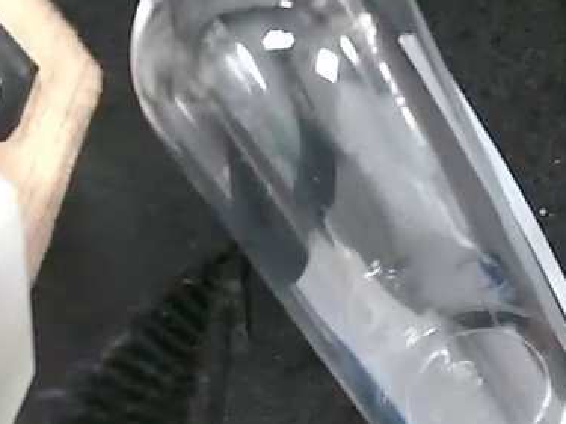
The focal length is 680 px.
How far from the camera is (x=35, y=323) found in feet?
0.522

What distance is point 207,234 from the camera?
146 mm

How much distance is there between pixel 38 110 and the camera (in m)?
0.131

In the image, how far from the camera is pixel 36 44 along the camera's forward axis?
12.6 cm

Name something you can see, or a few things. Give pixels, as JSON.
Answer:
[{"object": "uncapped clear bottle", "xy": [349, 196]}]

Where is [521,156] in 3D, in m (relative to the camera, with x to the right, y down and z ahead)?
(0.047, -0.011, 0.132)

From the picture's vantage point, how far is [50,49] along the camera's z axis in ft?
0.415

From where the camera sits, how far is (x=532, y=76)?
123mm

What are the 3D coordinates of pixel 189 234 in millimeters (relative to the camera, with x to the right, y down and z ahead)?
(-20, 5, 145)

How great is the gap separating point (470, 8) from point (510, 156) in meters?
0.031

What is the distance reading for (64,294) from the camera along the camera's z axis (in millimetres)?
152

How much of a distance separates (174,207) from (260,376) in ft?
0.164

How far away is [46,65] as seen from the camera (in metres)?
0.128

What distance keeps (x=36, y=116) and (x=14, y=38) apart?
1.5 cm

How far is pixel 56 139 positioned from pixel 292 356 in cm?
7.2
